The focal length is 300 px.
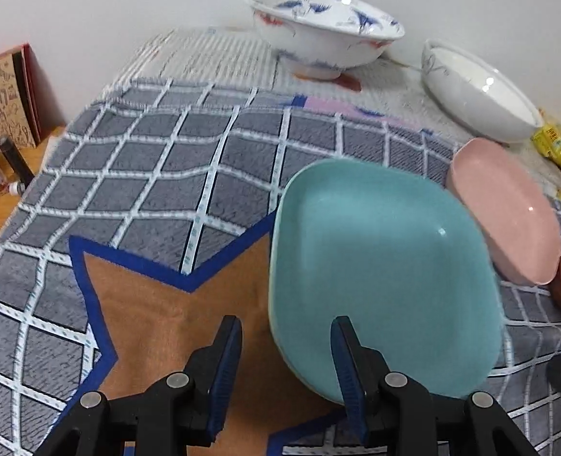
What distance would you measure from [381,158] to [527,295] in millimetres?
182

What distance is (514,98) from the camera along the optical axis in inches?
12.62

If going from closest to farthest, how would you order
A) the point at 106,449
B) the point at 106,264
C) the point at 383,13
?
the point at 106,449 → the point at 106,264 → the point at 383,13

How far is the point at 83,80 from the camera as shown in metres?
0.408

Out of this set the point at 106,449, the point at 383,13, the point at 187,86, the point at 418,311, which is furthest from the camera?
the point at 383,13

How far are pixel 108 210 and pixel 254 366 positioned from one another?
12.7 cm

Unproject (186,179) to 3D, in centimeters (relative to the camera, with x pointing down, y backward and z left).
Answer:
(-3.1, -18.2, 6.0)

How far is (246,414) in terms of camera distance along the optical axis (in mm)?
124

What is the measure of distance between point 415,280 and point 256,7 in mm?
272

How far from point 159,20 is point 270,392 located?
0.487m

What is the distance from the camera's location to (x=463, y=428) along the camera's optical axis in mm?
55

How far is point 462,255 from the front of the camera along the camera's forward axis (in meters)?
0.174

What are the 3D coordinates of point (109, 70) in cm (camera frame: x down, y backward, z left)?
(-27.9, -40.2, 29.6)

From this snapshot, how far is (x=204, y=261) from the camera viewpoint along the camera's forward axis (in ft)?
0.496

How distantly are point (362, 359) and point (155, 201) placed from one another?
14.4 centimetres

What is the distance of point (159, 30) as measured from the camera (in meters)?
0.355

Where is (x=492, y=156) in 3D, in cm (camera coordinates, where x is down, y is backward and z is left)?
(-8.0, -25.0, -22.4)

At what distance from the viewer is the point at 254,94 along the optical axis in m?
0.261

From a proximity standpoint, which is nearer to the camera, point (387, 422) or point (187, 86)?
point (387, 422)

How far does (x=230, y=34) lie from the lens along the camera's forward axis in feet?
1.145

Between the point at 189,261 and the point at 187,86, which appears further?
the point at 187,86

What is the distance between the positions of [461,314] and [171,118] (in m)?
0.263

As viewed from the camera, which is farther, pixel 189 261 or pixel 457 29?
pixel 457 29
